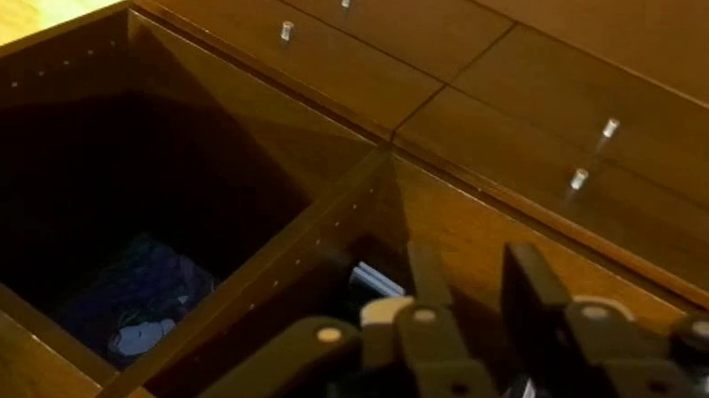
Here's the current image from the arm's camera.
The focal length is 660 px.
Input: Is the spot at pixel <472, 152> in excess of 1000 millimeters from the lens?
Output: no
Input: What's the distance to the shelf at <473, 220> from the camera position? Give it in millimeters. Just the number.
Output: 643
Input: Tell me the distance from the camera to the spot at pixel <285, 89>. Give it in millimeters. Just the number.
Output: 695
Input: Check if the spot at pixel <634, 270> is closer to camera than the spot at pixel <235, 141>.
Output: yes
